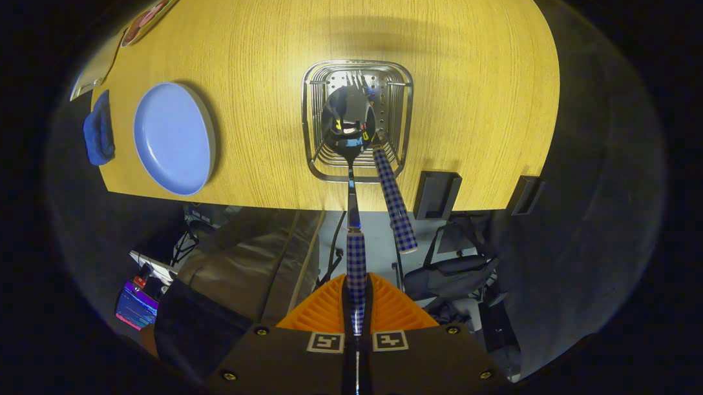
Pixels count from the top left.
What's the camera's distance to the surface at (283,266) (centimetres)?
Around 38.1 centimetres.
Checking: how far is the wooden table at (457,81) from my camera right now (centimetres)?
About 19.5 centimetres.
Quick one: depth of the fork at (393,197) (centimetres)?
It's 15.0 centimetres away.
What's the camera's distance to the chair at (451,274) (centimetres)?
Close to 88.1 centimetres.
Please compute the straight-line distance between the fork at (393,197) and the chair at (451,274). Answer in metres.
Straight line: 0.962 metres.
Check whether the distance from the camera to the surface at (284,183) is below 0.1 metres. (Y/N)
N
